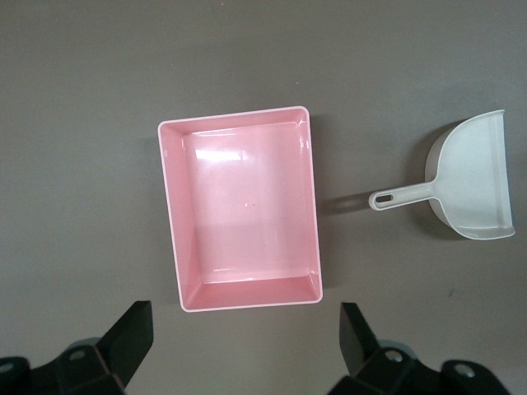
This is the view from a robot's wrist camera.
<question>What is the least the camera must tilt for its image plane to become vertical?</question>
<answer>84°.</answer>
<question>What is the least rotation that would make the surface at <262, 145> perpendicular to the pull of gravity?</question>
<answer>0°.</answer>
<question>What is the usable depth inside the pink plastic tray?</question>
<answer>8.9 centimetres.</answer>
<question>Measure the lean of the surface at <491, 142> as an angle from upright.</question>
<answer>89°.</answer>
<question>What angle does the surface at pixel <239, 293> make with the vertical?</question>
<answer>6°.</answer>
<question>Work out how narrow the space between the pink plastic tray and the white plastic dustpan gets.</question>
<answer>9.1 centimetres.</answer>
